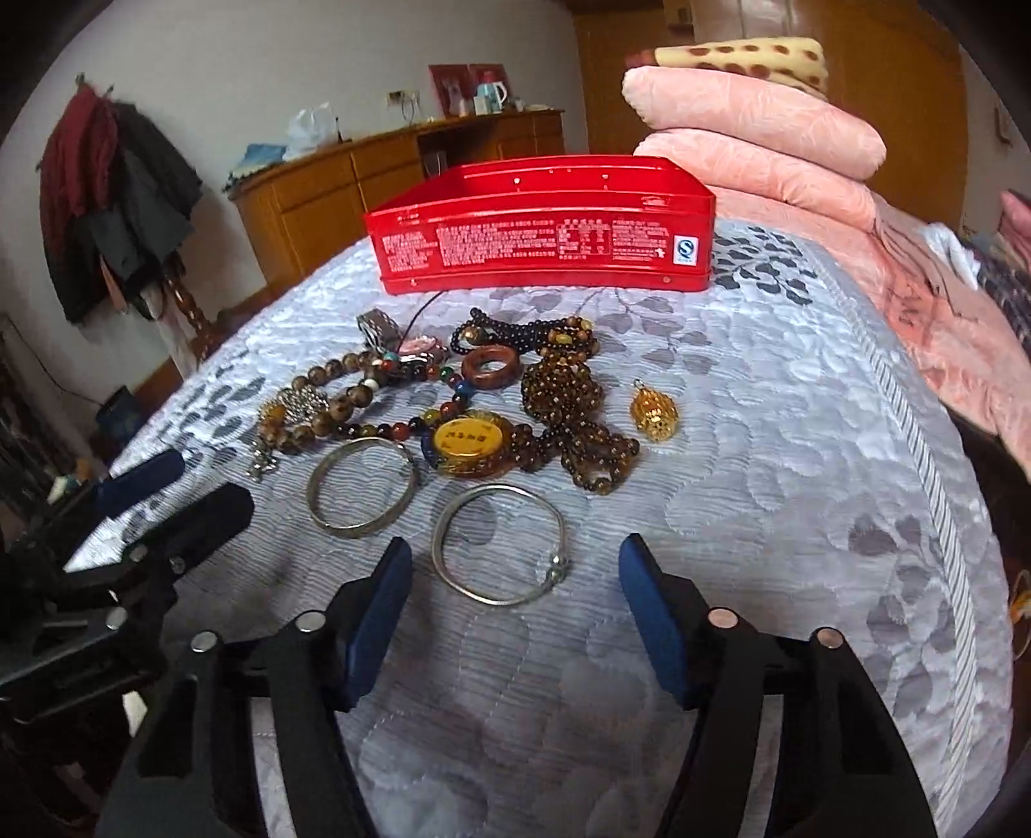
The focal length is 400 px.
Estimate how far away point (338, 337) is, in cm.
24.7
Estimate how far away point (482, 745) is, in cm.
8.2
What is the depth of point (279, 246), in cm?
127.2
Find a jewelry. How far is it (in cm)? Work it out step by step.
Location: (560, 565)
Endpoints: (431, 553), (565, 537)
Size in the image = √((565 - 431)² + (553 - 537)²) = 135 px
Physical size ≈ 4.5 cm
Distance from the camera = focal length · physical size / size in the image = 400 · 4.5 / 135 = 13.3 cm
